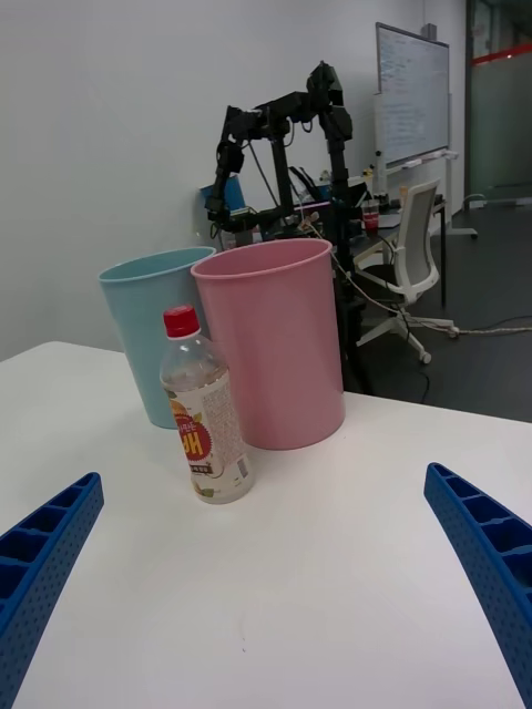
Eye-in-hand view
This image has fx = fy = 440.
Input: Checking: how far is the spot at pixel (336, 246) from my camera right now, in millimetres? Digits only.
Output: 1021
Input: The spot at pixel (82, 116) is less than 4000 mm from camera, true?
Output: Yes
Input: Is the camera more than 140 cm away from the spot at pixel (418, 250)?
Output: Yes
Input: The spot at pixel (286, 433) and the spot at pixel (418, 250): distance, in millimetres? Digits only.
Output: 2106
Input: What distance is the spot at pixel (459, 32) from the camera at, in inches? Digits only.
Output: 204.6
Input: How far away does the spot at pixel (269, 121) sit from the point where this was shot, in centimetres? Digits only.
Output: 96.1
